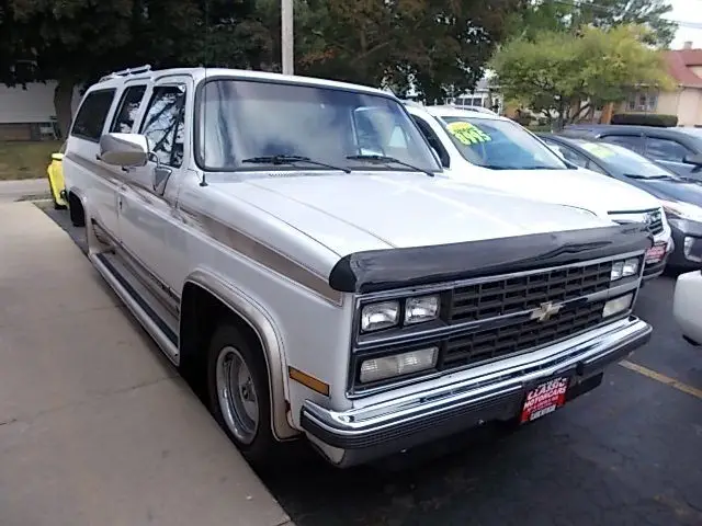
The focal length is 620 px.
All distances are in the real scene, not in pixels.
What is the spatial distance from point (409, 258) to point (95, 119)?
4.53 metres

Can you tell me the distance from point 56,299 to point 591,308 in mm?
4367

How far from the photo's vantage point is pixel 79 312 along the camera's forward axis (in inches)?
197

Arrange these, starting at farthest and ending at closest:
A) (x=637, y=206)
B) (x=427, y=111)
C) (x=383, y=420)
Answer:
(x=427, y=111)
(x=637, y=206)
(x=383, y=420)

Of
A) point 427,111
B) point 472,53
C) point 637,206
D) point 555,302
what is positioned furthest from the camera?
point 472,53

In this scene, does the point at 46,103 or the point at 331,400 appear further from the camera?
the point at 46,103

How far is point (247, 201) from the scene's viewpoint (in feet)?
9.50

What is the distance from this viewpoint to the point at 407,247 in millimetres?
2367

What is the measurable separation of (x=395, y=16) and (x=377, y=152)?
1890 centimetres

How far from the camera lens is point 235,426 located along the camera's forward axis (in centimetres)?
323

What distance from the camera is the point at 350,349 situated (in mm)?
2223

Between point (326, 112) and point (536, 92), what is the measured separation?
28568 mm

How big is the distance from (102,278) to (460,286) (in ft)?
15.1

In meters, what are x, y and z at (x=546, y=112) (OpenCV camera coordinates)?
(10.37, -7.99, 32.75)

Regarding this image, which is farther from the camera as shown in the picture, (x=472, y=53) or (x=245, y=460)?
(x=472, y=53)

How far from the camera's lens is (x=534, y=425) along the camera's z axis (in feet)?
12.0

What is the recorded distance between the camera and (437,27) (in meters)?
21.9

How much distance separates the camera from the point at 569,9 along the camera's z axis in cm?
3619

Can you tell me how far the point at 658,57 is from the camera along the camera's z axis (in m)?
31.0

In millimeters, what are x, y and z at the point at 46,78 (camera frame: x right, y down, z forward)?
(-11469, -6964, 23297)

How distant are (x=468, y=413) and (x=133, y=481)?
1560 millimetres

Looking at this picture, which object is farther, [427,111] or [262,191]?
[427,111]

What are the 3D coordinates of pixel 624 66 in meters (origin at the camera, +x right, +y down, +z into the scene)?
(12.80, -9.21, 28.92)
